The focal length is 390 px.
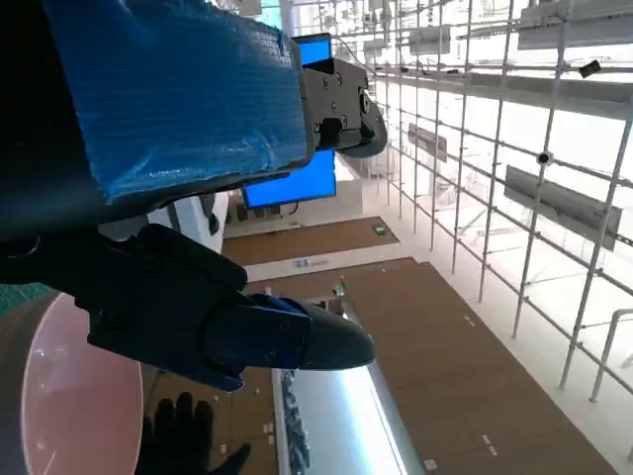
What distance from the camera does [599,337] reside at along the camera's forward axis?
2.756 m

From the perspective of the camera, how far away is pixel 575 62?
2513 mm

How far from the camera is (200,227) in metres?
1.230

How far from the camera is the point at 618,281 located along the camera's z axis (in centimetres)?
260.9

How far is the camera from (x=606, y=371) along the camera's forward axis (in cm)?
263.6

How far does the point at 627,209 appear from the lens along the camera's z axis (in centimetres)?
242.1

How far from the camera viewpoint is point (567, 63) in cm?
253.9
